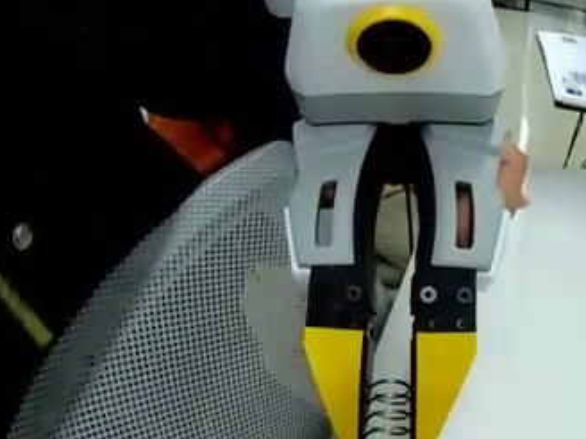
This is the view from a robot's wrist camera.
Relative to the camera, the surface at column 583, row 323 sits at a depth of 245mm.
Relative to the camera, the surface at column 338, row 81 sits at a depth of 124mm.
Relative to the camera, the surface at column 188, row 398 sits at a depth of 207mm.
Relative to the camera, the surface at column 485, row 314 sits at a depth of 283mm.
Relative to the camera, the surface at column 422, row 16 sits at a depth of 92mm.
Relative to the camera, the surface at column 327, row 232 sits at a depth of 135mm.
